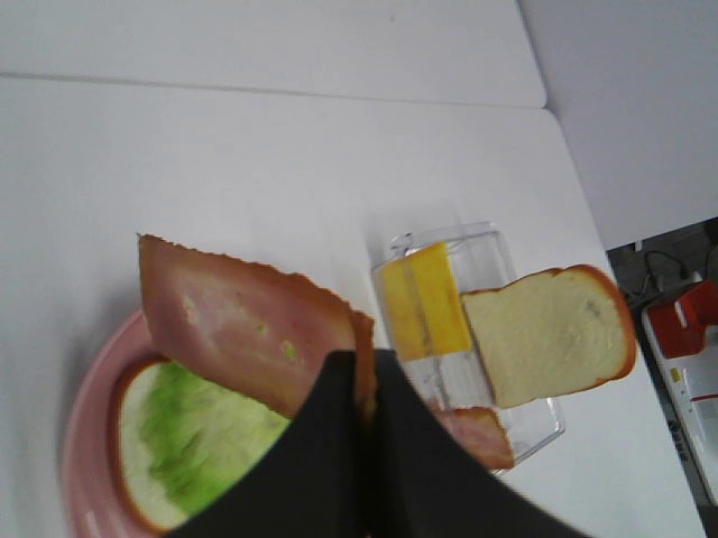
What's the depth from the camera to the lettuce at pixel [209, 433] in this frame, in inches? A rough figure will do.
Around 13 in.
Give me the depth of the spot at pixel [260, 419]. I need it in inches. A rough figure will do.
The camera is 14 in from the spot at pixel [260, 419].
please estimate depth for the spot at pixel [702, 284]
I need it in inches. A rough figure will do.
Its depth is about 79 in.
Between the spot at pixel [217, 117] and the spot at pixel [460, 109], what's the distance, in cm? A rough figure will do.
I get 31 cm.
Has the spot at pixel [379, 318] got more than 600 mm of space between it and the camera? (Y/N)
N.
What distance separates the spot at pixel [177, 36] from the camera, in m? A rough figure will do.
0.43 m.
